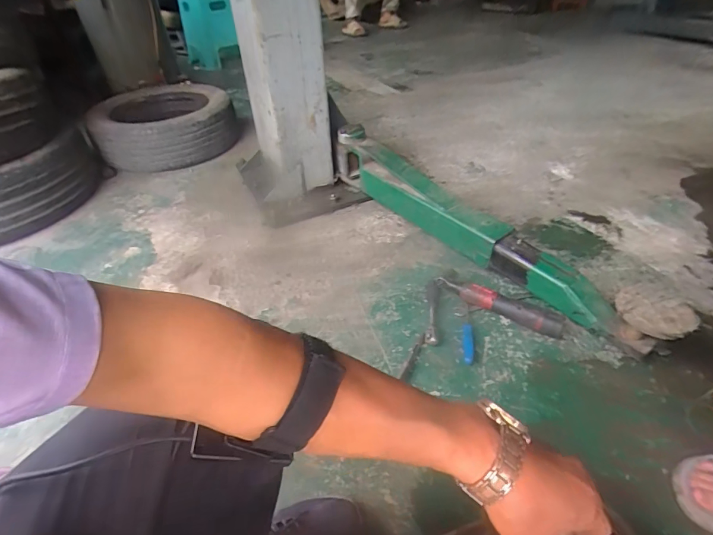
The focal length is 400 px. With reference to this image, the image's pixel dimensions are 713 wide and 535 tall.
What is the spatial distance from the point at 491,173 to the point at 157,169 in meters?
1.19

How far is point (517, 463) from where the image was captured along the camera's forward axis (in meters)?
0.26

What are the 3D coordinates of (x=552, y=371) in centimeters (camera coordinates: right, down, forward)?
(39.5, 21.1, 80.0)

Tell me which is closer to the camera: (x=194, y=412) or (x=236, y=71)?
(x=194, y=412)

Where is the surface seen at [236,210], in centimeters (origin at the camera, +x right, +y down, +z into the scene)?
(-37.2, -17.7, 122.5)

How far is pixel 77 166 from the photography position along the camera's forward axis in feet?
4.68

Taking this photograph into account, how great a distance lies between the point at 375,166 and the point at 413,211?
195 mm

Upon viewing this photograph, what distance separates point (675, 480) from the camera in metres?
0.62

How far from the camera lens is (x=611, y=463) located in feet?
2.17

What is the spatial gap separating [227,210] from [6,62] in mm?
658

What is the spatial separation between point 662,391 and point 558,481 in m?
0.67

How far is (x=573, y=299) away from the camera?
0.82m

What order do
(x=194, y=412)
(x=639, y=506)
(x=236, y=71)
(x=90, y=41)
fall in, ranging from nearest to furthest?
(x=194, y=412), (x=639, y=506), (x=90, y=41), (x=236, y=71)

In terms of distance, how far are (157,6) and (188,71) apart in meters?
0.51

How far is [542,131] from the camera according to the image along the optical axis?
158.3 centimetres

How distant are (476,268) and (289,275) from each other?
493mm

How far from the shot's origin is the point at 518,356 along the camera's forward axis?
0.83 m

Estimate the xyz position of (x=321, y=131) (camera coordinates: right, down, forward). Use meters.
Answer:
(-0.107, -0.418, 1.214)

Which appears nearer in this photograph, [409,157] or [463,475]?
[463,475]

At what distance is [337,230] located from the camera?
3.932ft

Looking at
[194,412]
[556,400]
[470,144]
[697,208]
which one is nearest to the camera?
[194,412]

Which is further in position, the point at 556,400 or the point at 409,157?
the point at 409,157

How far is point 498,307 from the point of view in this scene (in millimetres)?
893
